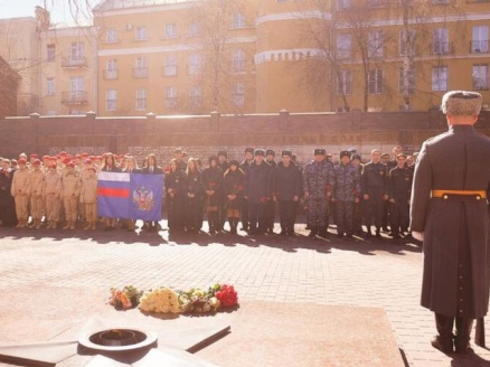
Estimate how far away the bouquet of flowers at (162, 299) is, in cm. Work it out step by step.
Edge pixels: (138, 302), (181, 305)
Physical size ≈ 35.1 cm
Size in pixels = sqrt((181 - 138)^2 + (305 - 302)^2) = 43 px
Focal length ≈ 600 px
Depth = focal length * physical size / size in pixels = 600 * 35.1 / 43 = 489.8 cm
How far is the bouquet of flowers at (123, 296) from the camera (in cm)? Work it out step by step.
Edge pixels: (109, 297), (140, 297)
Physical size ≈ 26.2 cm
Size in pixels = 140 - 109 = 31 px
Depth = focal length * physical size / size in pixels = 600 * 26.2 / 31 = 507.1 cm
